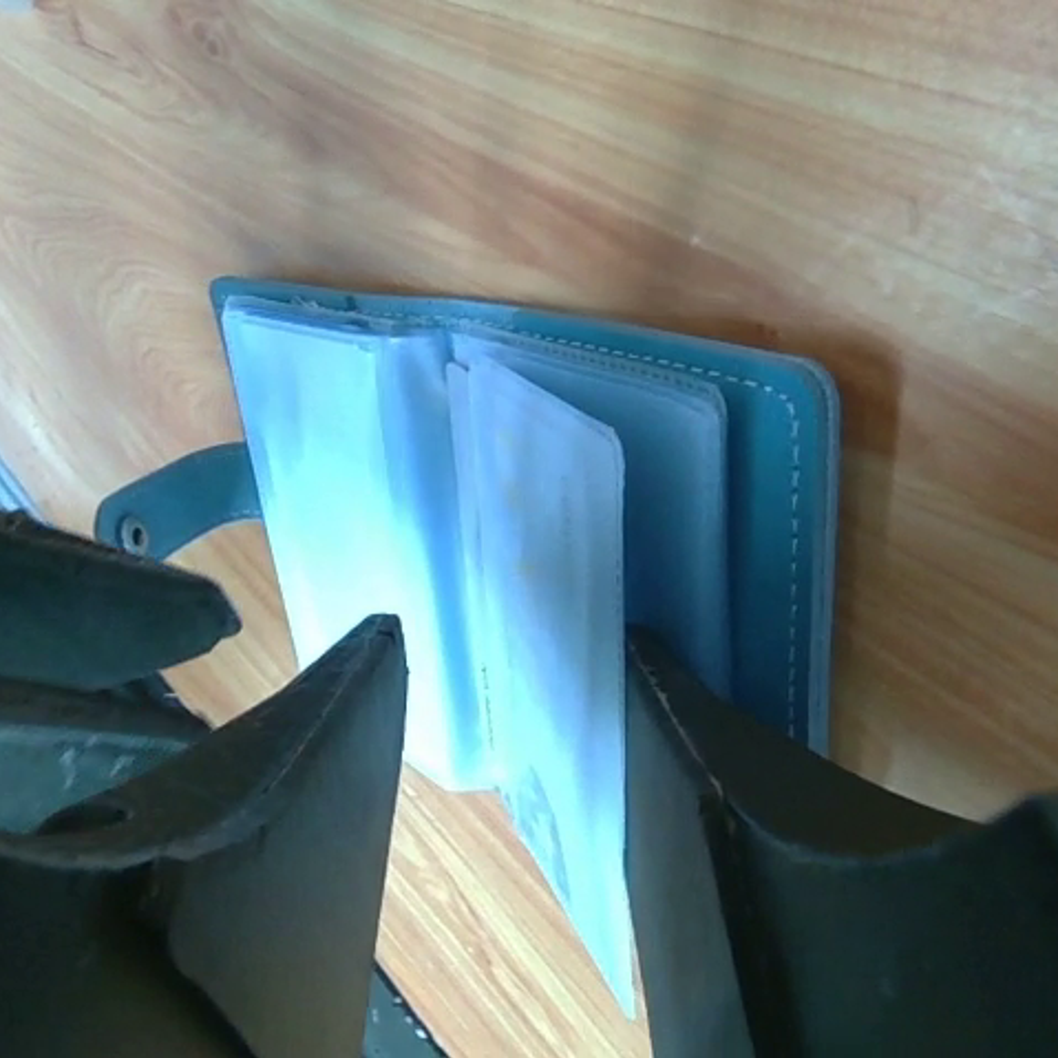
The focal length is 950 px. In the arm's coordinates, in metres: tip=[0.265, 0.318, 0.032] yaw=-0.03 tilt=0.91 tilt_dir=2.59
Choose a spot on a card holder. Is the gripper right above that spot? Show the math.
Card holder: pixel (535, 475)
Spot straight below the gripper: (527, 615)
Offset right in the image ≈ 0.001 m
Offset up in the image ≈ 0.025 m
Image right, in the arm's axes = (cos(yaw), sin(yaw)) = (cos(-0.03), sin(-0.03)) = (1.000, -0.030)
Image up, in the arm's axes = (-sin(yaw), cos(yaw)) = (0.030, 1.000)
Move = offset right × image right + offset up × image up = 0.001 × (1.000, -0.030) + 0.025 × (0.030, 1.000) = (0.002, 0.025) m
Target = tip + move = (0.265, 0.318) + (0.002, 0.025) = (0.267, 0.343) m
Distance to move = √(0.002² + 0.025²) = 0.025 m
Lined up (within 0.02 m)? 0.025 ≥ 0.02, so no
